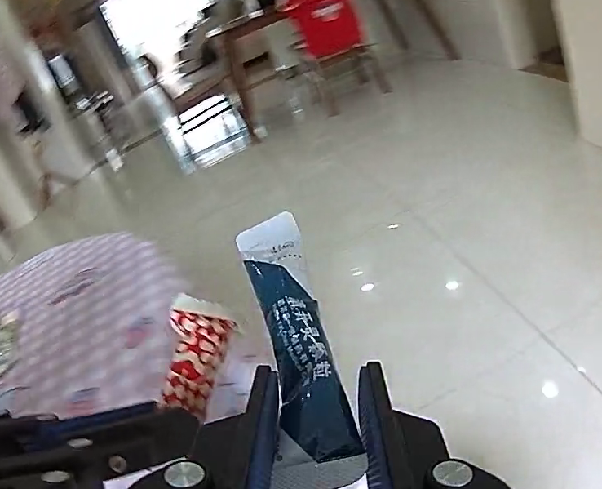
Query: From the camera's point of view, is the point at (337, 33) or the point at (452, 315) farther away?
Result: the point at (337, 33)
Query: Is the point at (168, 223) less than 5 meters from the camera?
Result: yes
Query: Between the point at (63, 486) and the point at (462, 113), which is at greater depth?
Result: the point at (462, 113)
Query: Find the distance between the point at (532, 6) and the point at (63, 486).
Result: about 2.91 meters
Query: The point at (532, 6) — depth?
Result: about 2.32 meters
